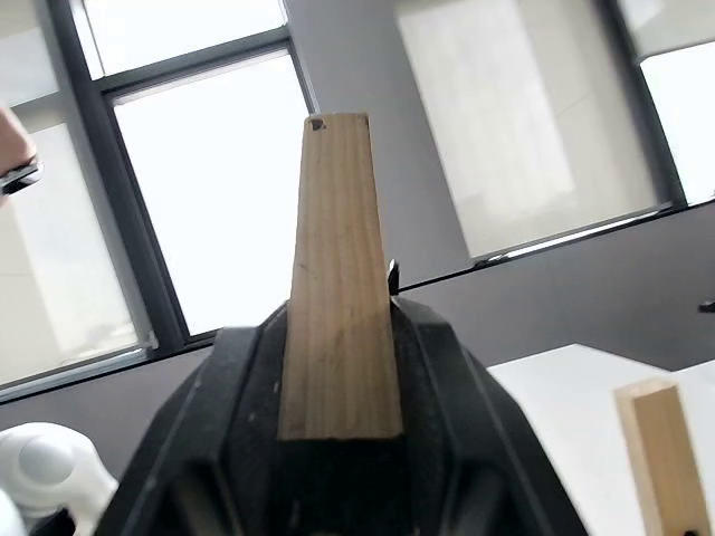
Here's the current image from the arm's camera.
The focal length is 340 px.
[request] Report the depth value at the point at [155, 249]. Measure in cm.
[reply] That's 157.5 cm.
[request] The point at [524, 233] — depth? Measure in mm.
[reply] Maybe 1610 mm.
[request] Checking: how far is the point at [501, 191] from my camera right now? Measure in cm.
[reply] Roughly 161.0 cm.
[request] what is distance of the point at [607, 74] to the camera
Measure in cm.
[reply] The point at [607, 74] sits about 161.1 cm away.
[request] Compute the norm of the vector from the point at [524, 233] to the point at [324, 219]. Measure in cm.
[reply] I get 173.5 cm.
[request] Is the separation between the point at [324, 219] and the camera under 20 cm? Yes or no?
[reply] Yes.
